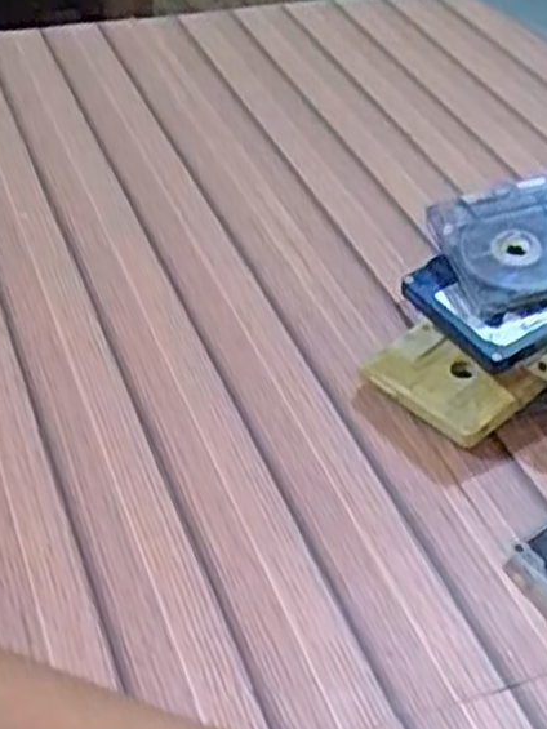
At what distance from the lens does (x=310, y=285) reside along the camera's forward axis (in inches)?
20.94

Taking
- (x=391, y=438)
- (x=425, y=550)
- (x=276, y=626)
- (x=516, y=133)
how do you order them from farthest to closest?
(x=516, y=133) → (x=391, y=438) → (x=425, y=550) → (x=276, y=626)

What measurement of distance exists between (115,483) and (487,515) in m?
0.15

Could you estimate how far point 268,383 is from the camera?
0.46 meters

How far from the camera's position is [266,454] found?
1.404 feet

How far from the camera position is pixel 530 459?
0.44 m

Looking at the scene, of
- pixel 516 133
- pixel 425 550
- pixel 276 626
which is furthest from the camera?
pixel 516 133

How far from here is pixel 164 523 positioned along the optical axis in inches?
15.74

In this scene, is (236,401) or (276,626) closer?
(276,626)

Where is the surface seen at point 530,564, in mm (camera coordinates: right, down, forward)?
(99, 77, 385)

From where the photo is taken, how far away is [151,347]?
0.49 metres

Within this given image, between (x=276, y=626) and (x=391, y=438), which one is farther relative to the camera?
(x=391, y=438)

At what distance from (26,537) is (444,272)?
0.21 meters

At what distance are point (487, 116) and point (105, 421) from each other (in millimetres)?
426

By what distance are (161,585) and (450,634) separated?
4.26 inches

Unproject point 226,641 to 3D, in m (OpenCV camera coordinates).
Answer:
(-0.017, 0.099, 0.356)

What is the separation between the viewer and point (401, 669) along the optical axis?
34.8 centimetres

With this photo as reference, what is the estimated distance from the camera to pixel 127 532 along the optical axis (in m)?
0.39

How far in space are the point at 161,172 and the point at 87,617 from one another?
13.81 inches

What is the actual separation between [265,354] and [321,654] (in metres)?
0.17

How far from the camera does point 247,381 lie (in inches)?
18.10

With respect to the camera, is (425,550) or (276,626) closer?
(276,626)

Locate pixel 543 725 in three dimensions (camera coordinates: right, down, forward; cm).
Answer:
(9.3, 12.4, 33.8)
